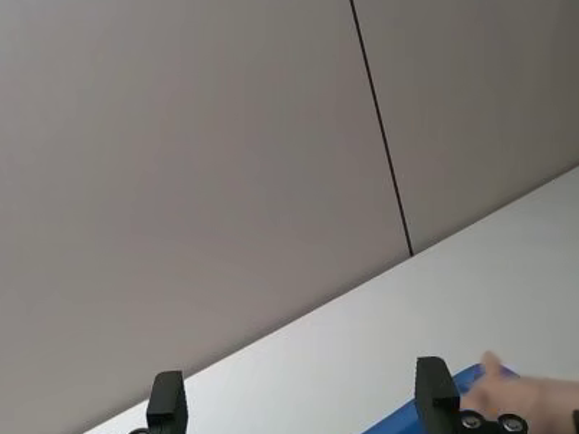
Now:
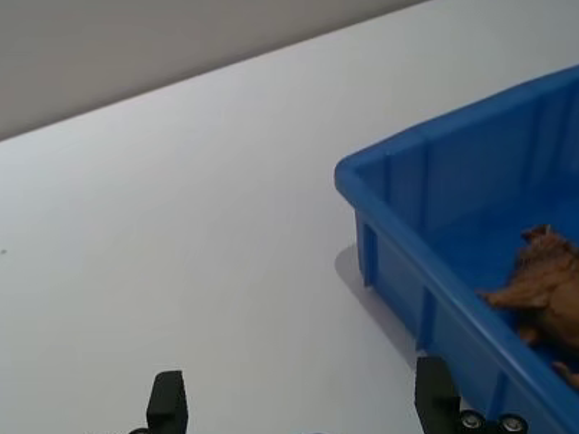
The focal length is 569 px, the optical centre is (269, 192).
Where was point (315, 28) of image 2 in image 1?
[266, 325]
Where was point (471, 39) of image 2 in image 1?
[404, 317]
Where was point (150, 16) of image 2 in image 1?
[110, 349]
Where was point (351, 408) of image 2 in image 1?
out of view
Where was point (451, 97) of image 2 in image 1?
[385, 387]
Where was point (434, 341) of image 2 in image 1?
out of view
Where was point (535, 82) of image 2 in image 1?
hidden
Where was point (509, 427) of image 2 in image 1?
on the gripper
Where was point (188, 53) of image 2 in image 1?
[151, 373]
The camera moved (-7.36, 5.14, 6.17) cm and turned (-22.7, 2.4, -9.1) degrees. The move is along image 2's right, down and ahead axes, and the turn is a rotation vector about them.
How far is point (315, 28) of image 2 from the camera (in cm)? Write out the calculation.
In image 1: (266, 325)
Lens distortion: small
With the camera's turn undone = (266, 325) rotated by (22.7, -2.4, 9.1) degrees = (239, 93)
Parallax in x = 239 - 315 = -76 px
Pixels from centre = 239 - 269 = -30 px
Depth = (focal length · move right - pixels from centre · move ahead) / parallax = (569 · (-7.36) - (-30) · 6.17) / (-76) = (-4187.84 - (-185.1)) / (-76) = -4002.74 / (-76) = 52.7 cm
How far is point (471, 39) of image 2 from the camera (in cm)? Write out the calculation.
In image 1: (404, 317)
Lens distortion: small
With the camera's turn undone = (404, 317) rotated by (22.7, -2.4, 9.1) degrees = (374, 107)
Parallax in x = 374 - 471 = -97 px
Pixels from centre = 374 - 269 = 105 px
Depth = (focal length · move right - pixels from centre · move ahead) / parallax = (569 · (-7.36) - 105 · 6.17) / (-97) = (-4187.84 - 647.85) / (-97) = -4835.69 / (-97) = 49.9 cm
